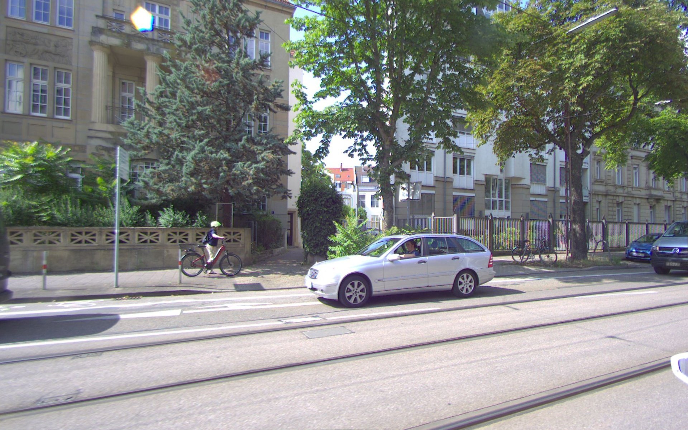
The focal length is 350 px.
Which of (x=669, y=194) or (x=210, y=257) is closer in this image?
(x=210, y=257)

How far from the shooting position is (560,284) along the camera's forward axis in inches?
372

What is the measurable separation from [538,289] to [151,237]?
12210 millimetres

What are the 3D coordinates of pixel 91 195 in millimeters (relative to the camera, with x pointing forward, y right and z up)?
(14660, -10592, 882)

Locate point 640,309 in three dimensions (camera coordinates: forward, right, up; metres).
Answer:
(6.34, 5.28, -1.59)

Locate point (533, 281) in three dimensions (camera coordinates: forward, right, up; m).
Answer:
(9.97, 5.29, -1.74)

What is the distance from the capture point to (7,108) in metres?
15.8

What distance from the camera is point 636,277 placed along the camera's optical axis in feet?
35.7

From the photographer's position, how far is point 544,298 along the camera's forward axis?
24.4 ft

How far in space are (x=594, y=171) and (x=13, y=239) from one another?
40809 millimetres

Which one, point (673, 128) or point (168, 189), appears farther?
point (673, 128)

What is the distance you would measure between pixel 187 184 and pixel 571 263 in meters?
15.5

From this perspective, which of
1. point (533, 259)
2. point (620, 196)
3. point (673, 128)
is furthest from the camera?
point (620, 196)

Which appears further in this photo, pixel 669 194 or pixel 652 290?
pixel 669 194

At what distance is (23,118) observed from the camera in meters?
15.5

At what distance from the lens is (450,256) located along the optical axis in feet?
25.8

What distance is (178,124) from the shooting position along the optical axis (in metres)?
12.0

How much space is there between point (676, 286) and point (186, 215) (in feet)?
55.5

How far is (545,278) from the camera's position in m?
10.8

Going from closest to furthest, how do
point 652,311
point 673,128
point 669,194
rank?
point 652,311 < point 673,128 < point 669,194

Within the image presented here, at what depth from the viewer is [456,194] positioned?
2618cm

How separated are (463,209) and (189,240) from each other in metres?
20.0

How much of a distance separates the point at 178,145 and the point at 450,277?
10.7 m
